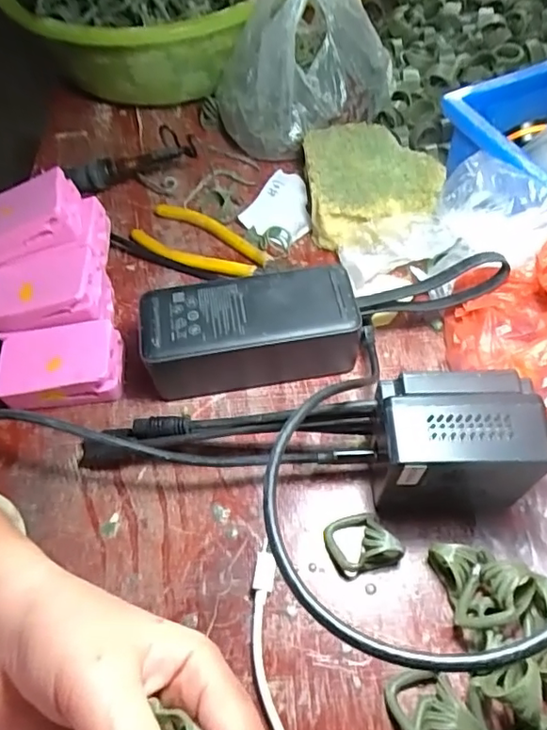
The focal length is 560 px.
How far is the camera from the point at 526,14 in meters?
0.524

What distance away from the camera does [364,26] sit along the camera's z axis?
0.445 metres

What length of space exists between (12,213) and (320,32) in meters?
0.314

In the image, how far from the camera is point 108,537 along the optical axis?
1.044 feet

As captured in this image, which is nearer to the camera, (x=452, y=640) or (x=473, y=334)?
(x=452, y=640)

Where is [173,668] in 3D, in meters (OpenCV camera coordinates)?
(-0.039, 0.118, 0.225)

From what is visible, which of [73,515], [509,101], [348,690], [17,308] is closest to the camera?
[348,690]

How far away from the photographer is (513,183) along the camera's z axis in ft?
1.160

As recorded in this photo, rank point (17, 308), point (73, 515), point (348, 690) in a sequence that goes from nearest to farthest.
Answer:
point (348, 690), point (73, 515), point (17, 308)

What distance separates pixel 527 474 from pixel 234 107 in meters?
0.361

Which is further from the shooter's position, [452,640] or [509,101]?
[509,101]

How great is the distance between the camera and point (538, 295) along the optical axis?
1.147ft

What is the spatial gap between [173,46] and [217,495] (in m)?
0.354

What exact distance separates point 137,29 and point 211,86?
79 millimetres

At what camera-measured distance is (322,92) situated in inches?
17.00

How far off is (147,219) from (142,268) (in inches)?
2.13

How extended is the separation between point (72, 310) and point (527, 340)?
27.9 centimetres

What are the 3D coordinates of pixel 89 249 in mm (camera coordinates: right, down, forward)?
(-119, -76, 368)

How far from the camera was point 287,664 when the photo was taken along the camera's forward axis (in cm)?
28.2

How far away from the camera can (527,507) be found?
317 millimetres

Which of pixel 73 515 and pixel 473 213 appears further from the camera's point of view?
pixel 473 213

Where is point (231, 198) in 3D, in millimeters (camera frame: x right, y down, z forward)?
(-34, -137, 457)

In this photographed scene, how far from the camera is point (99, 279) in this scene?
37.9 cm
